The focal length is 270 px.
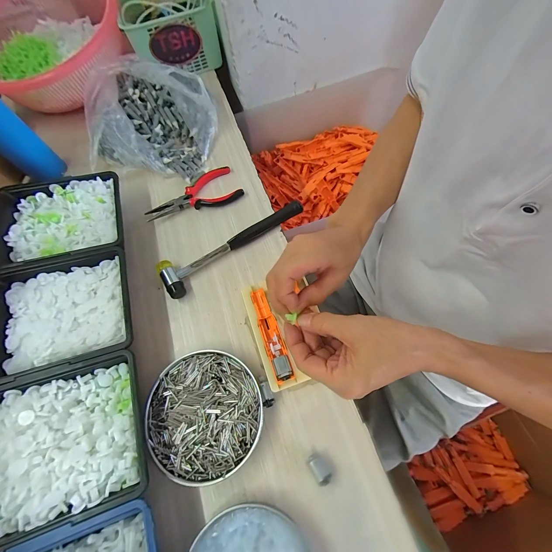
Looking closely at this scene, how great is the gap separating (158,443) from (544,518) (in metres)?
0.779

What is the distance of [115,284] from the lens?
13.81 inches

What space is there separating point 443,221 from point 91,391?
1.459 feet

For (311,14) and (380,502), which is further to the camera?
(311,14)

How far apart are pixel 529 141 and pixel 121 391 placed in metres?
0.437

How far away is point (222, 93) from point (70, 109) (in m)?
0.328

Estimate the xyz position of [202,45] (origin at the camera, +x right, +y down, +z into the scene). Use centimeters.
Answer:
(-15.5, -48.9, 56.4)

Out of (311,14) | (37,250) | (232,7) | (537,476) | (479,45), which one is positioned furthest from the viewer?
(537,476)

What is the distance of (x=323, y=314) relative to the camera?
258 mm

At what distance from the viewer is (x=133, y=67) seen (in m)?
0.470

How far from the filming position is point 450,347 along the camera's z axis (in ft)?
0.716

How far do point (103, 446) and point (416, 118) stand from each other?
48.7 cm

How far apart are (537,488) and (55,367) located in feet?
3.229

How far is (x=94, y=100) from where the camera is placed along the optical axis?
47.5cm

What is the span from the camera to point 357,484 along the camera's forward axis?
0.284 meters

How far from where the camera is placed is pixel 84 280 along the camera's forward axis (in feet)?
1.164

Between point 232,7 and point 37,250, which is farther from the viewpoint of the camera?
point 232,7

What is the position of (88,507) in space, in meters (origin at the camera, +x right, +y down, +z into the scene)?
(-0.174, 0.215, 0.247)

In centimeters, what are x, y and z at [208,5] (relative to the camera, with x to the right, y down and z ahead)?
(-13.1, -52.6, 51.7)

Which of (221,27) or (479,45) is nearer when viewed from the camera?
(479,45)

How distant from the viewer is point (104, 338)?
32.6 centimetres

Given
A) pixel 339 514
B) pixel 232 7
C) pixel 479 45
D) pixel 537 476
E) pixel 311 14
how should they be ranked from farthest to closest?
1. pixel 537 476
2. pixel 311 14
3. pixel 232 7
4. pixel 339 514
5. pixel 479 45

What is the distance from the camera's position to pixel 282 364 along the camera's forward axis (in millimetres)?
315
